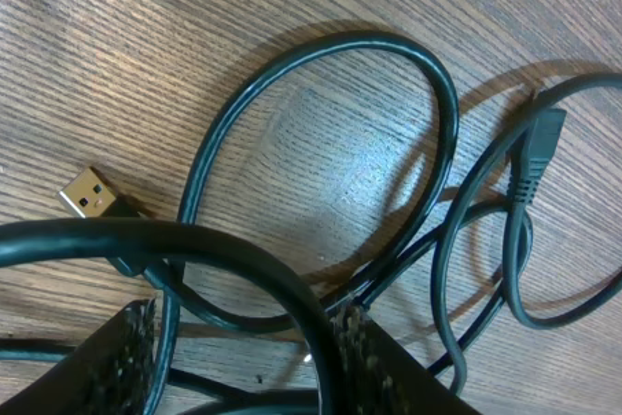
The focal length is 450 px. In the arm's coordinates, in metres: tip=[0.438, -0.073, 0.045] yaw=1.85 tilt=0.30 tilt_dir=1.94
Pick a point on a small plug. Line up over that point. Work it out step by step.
Small plug: at (534, 147)
Going straight down, the gripper lands at: (198, 208)
Gap right in the image ~ 0.130 m
Gap up in the image ~ 0.008 m
Image right, in the arm's axes = (cos(yaw), sin(yaw)) = (cos(1.85), sin(1.85)) = (-0.276, 0.961)
Image up, in the arm's axes = (-sin(yaw), cos(yaw)) = (-0.961, -0.276)
Move = gap right * image right + gap up * image up = 0.130 * (-0.276, 0.961) + 0.008 * (-0.961, -0.276) = (-0.044, 0.123) m
Goal = tip + move = (0.438, -0.073) + (-0.044, 0.123) = (0.394, 0.050) m
Length of the move = sqrt((-0.044)**2 + 0.123**2) = 0.131 m
Already lined up (within 0.02 m)? 0.131 >= 0.02, so no
